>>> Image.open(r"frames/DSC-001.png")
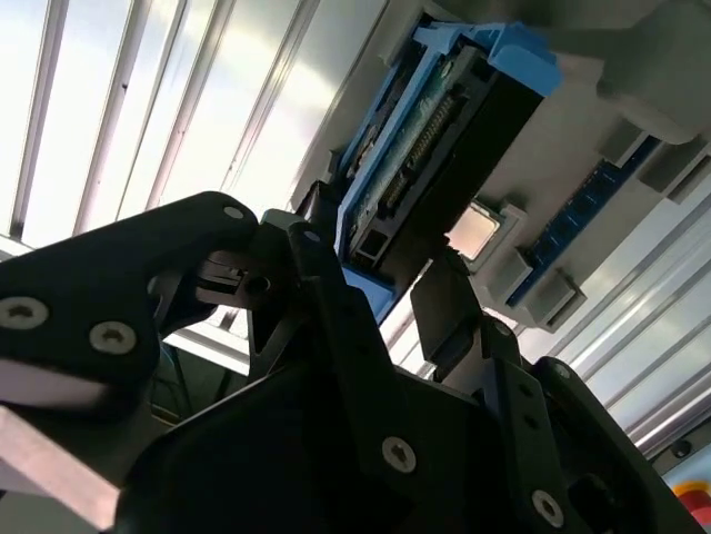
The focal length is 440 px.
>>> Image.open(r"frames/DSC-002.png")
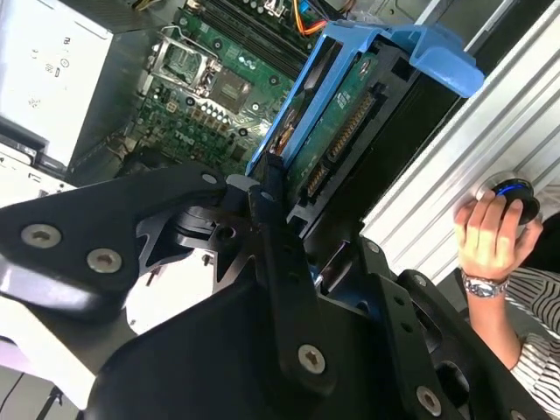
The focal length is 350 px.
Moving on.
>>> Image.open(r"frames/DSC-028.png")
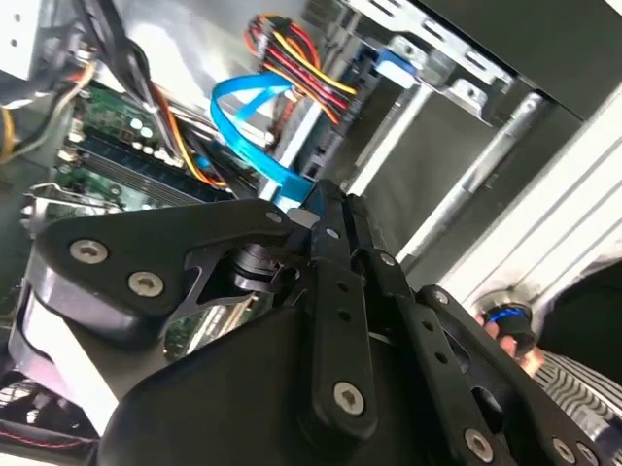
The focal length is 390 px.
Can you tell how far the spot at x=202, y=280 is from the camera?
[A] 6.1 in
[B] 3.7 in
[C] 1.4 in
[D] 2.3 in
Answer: B
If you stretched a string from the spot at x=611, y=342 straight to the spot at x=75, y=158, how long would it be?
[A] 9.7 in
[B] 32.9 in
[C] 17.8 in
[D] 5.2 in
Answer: B
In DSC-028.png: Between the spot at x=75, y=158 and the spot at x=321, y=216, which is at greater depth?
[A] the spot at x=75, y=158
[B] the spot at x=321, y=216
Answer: A
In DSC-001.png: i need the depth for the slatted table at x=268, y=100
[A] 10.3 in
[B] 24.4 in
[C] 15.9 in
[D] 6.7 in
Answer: A
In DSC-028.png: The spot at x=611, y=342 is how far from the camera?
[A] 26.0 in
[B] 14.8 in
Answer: A
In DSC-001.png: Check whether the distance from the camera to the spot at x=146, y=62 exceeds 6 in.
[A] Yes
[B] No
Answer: A
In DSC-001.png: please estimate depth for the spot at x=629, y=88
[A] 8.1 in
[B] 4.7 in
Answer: B
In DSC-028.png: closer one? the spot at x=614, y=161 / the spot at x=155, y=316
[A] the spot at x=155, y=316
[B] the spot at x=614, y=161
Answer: A
